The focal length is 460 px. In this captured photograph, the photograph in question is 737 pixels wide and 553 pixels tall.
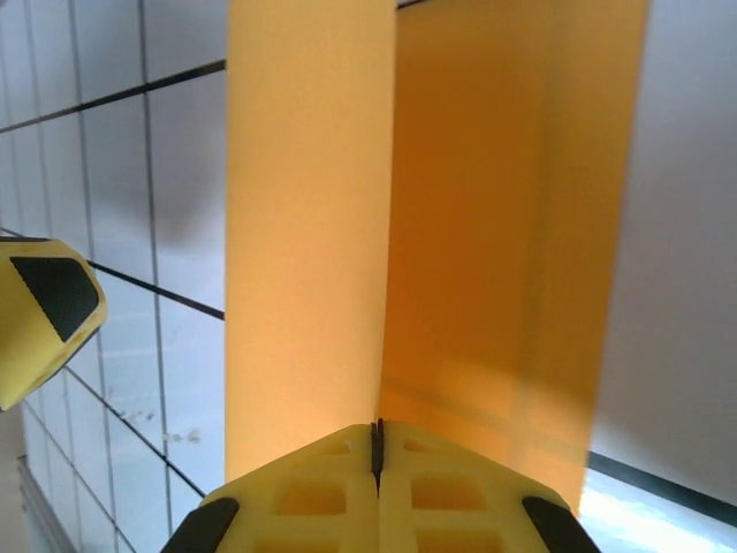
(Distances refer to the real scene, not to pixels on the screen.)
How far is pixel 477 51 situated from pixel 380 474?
91mm

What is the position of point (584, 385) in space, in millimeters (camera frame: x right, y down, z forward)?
(46, 22, 96)

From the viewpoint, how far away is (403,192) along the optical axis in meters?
0.12

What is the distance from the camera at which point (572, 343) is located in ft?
0.32

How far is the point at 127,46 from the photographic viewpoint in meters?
0.23

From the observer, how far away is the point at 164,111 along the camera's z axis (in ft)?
0.69

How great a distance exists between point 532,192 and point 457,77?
3.4 cm

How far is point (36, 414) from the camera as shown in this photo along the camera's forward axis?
49.9 centimetres

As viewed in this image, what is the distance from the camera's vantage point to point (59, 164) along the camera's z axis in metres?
0.33

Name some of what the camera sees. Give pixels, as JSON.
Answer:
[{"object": "paper", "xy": [312, 230]}]

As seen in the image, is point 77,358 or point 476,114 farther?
point 77,358

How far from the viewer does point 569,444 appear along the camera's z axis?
0.10 meters

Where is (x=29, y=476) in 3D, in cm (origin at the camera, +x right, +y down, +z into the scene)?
(-42.3, 24.4, 56.3)

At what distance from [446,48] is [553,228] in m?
0.05

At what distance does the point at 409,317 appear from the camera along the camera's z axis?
126 mm

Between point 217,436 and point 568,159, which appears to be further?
point 217,436

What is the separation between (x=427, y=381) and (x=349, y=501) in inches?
2.51

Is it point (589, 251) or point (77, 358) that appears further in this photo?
point (77, 358)
